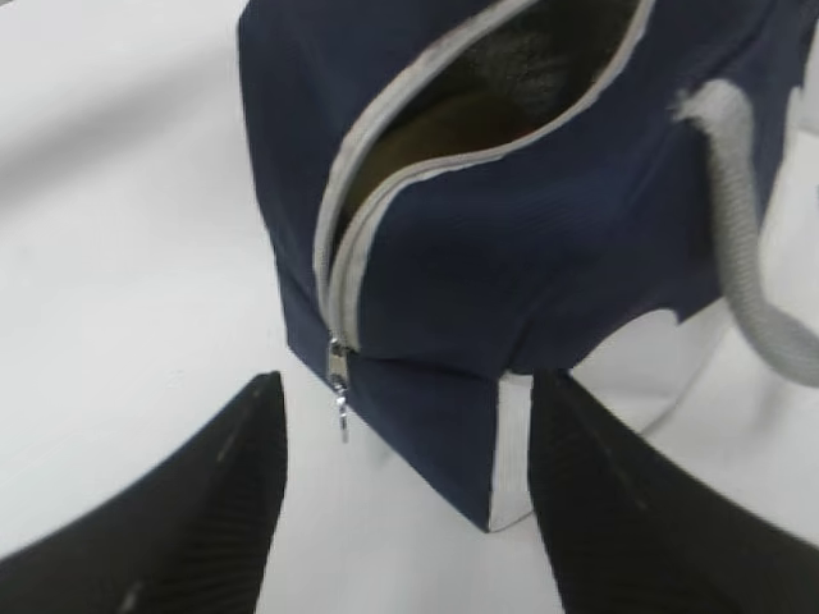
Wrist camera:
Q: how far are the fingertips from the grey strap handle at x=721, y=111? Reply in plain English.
approx 11.6 cm

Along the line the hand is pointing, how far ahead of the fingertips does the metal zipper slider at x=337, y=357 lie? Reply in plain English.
Roughly 10.1 cm.

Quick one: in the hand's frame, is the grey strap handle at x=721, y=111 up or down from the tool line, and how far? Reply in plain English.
Shift 4.6 cm up.

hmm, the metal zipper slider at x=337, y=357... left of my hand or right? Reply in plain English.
Going by the photo, left.

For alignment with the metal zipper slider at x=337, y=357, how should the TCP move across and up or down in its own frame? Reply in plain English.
Shift 2.4 cm left and 4.8 cm down.

